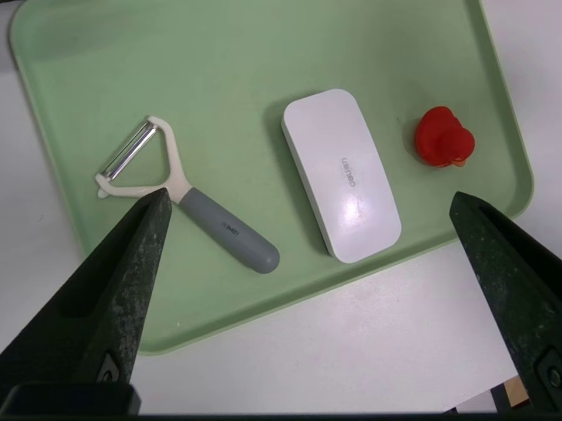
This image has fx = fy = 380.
Question: What depth does the camera see the peeler near x=188, y=196 at? A rough figure will do.
Answer: 0.27 metres from the camera.

Question: What's the range from the camera to pixel x=207, y=354? A rough figure will do.
Answer: Estimated at 0.28 metres.

Question: Depth of the white case near x=343, y=173 from the viewer? A rough figure will do.
Answer: 0.28 metres.

Question: Is it the case that pixel x=10, y=359 lies farther from the camera than the green tray near x=82, y=71? (Y/N)
Answer: N

Question: I'm checking: pixel x=373, y=70 further than 0.8 metres from the camera? (Y/N)
Answer: N

Question: Depth to pixel x=456, y=43, please. A rough figure will do.
Answer: 0.35 metres.

